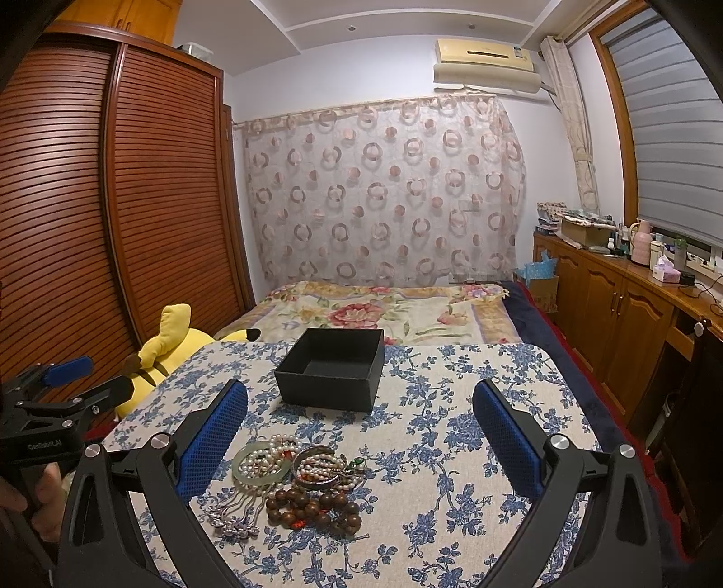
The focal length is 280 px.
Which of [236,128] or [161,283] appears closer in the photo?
[161,283]

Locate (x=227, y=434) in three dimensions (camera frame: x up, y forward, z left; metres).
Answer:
(-0.050, 0.091, 0.051)

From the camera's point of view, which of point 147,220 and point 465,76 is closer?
point 147,220

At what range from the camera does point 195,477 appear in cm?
6.2

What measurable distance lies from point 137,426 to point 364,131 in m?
2.26

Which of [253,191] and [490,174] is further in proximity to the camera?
[253,191]

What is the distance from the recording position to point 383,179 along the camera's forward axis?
2017 mm

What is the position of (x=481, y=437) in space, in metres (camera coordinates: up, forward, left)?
(-0.153, 0.276, -0.141)

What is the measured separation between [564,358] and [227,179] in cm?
175.5

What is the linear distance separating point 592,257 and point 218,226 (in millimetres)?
2054

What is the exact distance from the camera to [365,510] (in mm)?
211

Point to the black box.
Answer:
(332, 369)

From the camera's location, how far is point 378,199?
6.833 ft

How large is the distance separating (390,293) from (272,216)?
137.7 centimetres

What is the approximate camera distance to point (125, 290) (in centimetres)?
70.9

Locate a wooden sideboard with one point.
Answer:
(623, 308)

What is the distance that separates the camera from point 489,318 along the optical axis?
1.14 meters

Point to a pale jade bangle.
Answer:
[260,471]

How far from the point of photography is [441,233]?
2.10 m

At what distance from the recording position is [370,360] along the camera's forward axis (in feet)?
1.46
